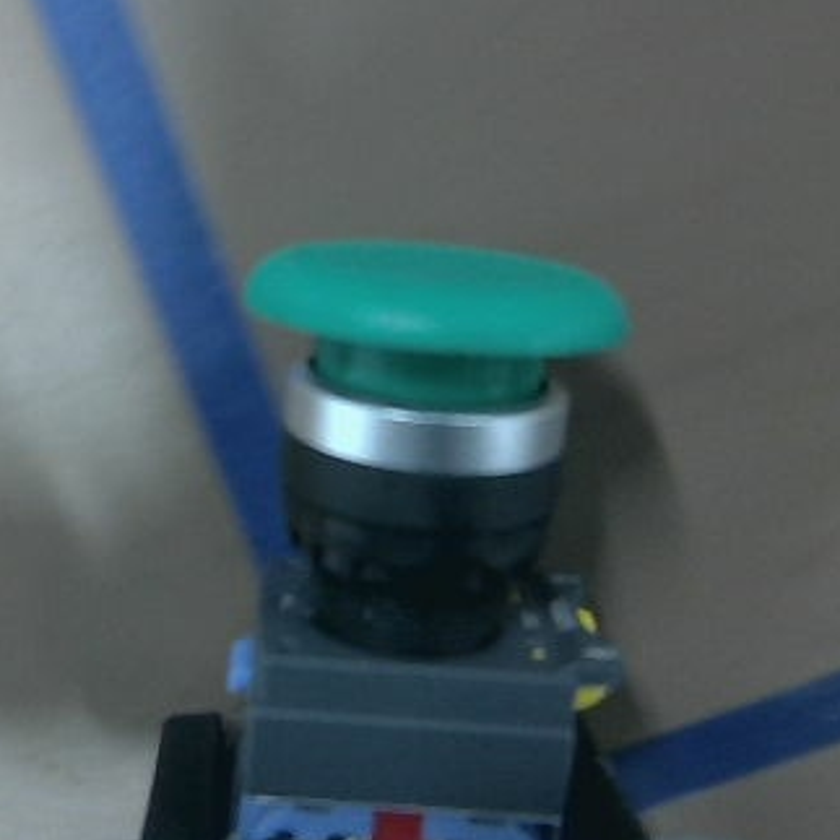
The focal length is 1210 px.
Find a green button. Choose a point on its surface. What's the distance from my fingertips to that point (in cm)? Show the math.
Where the fingertips would meet: at (368, 785), depth ≈ 16.0 cm
Green button: at (420, 323), depth ≈ 11.9 cm
Ahead = object depth − fingertip depth = 11.9 − 16.0 = -4.1 cm
Right of the fingertips ≈ 0.2 cm
Down from the fingertips ≈ -6.0 cm
Straight-line distance = √(ahead² + right² + down²) = √((-4.1)² + 0.2² + (-6.0)²) = 7.3 cm
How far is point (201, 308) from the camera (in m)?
0.151
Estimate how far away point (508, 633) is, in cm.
12.9
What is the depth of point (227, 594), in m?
0.158
